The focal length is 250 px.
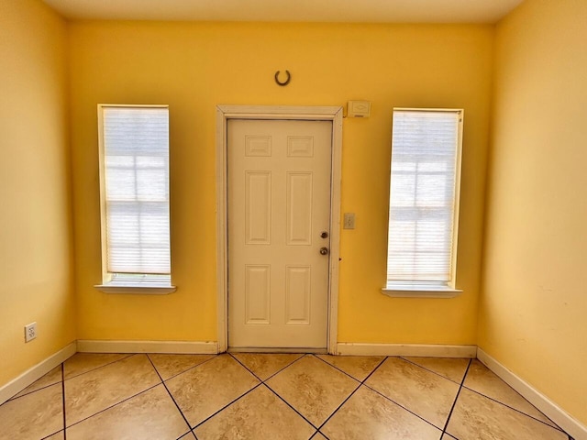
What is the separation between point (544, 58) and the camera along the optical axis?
5.27 ft

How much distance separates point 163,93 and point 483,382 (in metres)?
3.28

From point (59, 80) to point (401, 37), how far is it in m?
2.67

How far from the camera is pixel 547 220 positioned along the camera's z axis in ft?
5.19

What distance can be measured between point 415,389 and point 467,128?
2006 mm

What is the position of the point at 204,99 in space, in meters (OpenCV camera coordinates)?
(-0.71, -0.96, 2.00)

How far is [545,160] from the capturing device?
5.23ft

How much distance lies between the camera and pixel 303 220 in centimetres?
210

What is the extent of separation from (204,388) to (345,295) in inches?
48.7

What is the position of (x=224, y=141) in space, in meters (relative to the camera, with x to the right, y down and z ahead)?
(-0.55, -0.63, 2.00)

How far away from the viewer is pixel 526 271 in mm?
1718

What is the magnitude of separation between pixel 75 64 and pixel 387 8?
2.42m

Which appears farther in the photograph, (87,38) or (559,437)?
(87,38)

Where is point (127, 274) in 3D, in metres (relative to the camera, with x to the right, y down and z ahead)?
(-1.41, 0.46, 2.12)

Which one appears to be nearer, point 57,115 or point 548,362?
point 548,362

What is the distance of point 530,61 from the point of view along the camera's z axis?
5.56 feet

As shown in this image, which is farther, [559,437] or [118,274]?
[118,274]

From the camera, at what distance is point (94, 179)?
6.67 ft

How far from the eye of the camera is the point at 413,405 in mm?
1606

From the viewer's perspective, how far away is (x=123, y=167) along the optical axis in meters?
2.02

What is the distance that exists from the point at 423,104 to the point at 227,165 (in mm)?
1646
